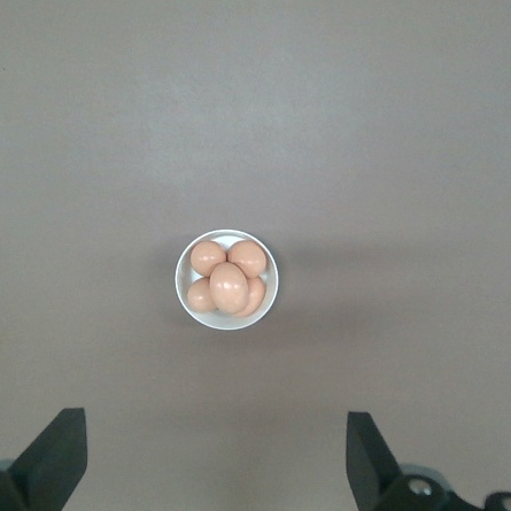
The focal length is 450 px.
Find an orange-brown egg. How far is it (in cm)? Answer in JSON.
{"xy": [207, 254], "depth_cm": 50.5}
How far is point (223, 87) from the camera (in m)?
0.519
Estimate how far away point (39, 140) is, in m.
0.533
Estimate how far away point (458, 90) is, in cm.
51.5
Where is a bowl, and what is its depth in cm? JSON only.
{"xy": [217, 319], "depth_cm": 53.3}
